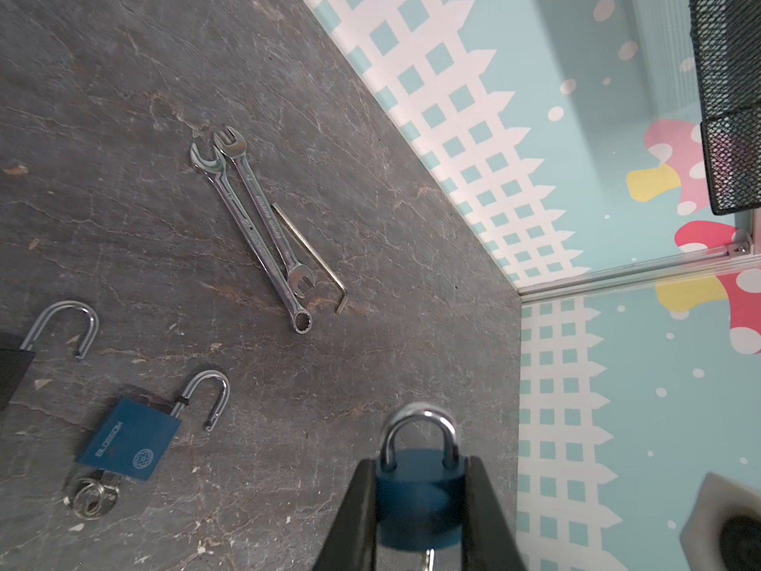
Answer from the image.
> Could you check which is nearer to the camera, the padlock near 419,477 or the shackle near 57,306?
the padlock
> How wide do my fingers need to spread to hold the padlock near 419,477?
2.2 centimeters
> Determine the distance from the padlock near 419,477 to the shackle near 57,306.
23.4 centimeters
